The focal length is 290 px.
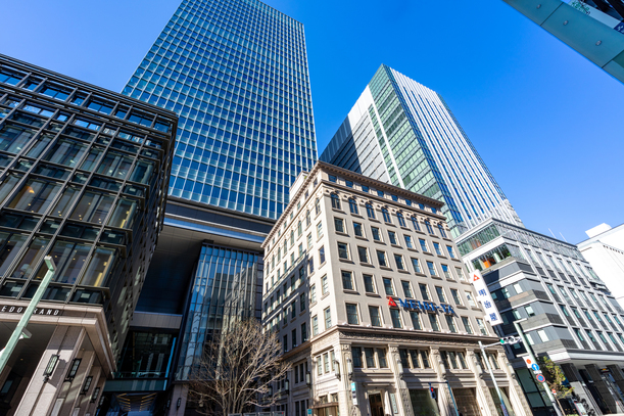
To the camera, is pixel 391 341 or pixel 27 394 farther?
pixel 391 341

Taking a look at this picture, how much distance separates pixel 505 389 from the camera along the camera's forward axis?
31656mm

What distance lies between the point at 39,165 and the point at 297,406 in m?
31.2

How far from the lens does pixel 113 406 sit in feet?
211

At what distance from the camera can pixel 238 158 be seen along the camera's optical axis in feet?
214

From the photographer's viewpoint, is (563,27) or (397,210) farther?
(397,210)

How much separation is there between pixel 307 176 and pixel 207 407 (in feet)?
118

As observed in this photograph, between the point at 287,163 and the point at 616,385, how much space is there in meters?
70.0

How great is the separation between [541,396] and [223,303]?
48.5 metres

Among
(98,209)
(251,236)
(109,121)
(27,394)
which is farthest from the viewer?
(251,236)

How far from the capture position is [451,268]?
128 ft

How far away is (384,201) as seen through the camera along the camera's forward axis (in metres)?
40.6

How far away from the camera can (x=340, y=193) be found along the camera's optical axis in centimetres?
3709

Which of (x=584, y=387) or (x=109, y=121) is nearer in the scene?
(x=109, y=121)

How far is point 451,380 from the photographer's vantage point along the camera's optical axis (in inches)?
1123

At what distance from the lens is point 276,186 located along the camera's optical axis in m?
66.8

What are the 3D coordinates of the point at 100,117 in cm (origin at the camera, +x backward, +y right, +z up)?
(-2531, -1868, 803)

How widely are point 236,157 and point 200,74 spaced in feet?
94.5

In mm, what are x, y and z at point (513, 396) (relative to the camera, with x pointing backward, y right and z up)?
(-31188, 21902, -20456)

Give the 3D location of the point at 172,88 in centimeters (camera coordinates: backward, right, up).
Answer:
(-6806, -3324, 2839)

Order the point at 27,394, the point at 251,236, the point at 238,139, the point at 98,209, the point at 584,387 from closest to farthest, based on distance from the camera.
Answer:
the point at 27,394 → the point at 98,209 → the point at 584,387 → the point at 251,236 → the point at 238,139

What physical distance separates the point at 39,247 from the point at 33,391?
8022 millimetres

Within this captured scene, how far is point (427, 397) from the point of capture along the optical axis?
26.3 meters
